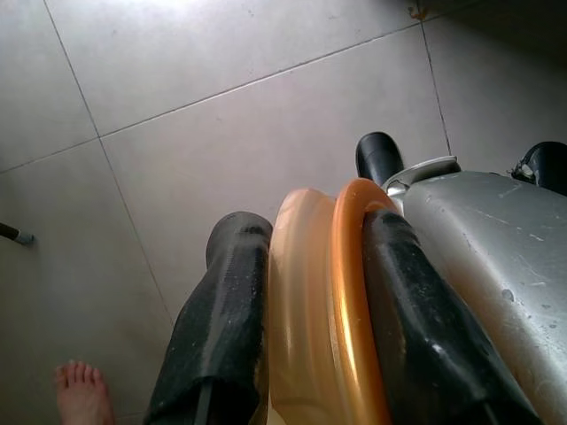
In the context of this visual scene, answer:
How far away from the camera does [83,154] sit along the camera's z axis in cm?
68.6

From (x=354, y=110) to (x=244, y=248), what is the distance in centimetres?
57.5

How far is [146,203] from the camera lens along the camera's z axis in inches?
27.25

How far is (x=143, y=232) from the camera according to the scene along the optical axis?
0.70 metres

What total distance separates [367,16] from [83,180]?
0.60 metres

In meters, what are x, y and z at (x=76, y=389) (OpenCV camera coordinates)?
(-0.394, 0.330, 0.669)

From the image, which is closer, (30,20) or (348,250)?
(348,250)

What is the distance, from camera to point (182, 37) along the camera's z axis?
0.63 meters

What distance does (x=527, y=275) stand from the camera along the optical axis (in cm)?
11.0

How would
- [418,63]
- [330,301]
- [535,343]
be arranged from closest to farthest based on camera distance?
1. [330,301]
2. [535,343]
3. [418,63]

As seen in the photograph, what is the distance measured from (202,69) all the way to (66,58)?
10.41 inches

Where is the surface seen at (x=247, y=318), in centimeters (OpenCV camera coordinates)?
(-0.7, 1.8, 6.2)

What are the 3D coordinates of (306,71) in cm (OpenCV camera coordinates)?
(3.3, -24.1, 61.1)

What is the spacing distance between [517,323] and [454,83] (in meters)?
0.57

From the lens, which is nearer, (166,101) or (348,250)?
(348,250)

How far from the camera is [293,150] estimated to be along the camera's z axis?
64.0cm

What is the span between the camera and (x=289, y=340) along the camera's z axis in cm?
7.2

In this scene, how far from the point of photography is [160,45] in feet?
2.10

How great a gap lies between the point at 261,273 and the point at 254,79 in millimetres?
604

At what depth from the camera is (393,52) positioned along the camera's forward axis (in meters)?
0.59

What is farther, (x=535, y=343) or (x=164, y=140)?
(x=164, y=140)

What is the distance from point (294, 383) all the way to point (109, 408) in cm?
77.8

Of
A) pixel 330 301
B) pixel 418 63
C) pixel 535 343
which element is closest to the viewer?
pixel 330 301
